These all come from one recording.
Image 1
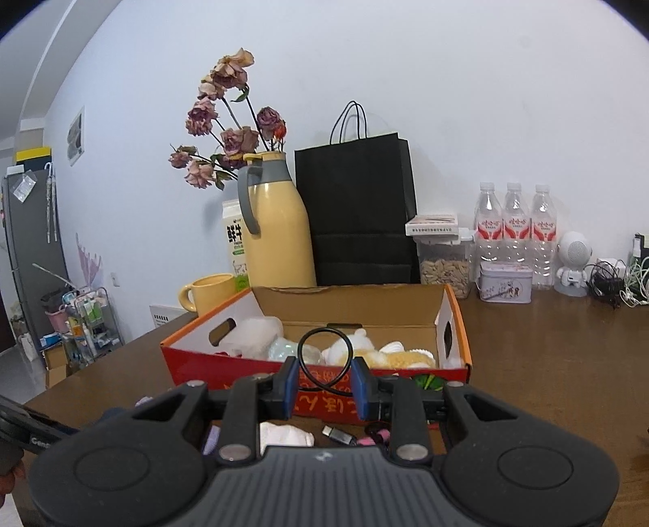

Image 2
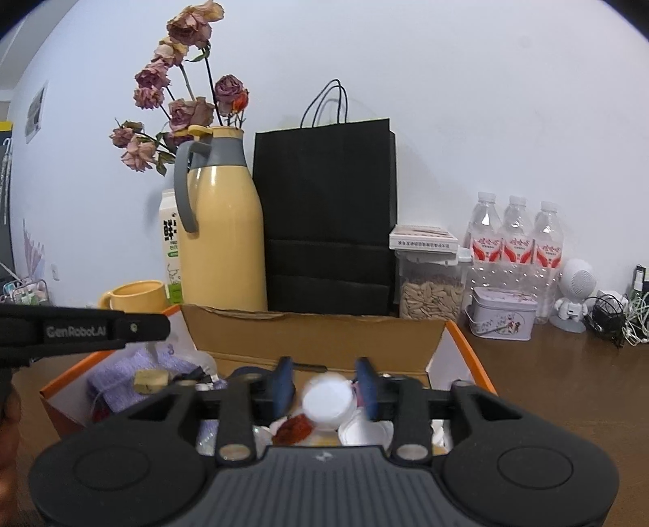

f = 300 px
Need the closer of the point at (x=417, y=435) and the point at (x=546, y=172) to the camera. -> point at (x=417, y=435)
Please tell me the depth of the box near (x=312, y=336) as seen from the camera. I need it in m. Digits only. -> 0.334
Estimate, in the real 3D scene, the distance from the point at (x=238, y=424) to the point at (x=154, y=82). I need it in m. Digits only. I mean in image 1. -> 1.408
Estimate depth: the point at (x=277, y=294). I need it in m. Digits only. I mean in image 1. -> 0.502
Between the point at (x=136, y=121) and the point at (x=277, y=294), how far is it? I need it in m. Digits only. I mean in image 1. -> 1.185
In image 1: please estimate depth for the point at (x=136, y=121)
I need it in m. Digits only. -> 0.991
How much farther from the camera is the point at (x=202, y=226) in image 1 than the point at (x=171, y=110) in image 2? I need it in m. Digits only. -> 0.577
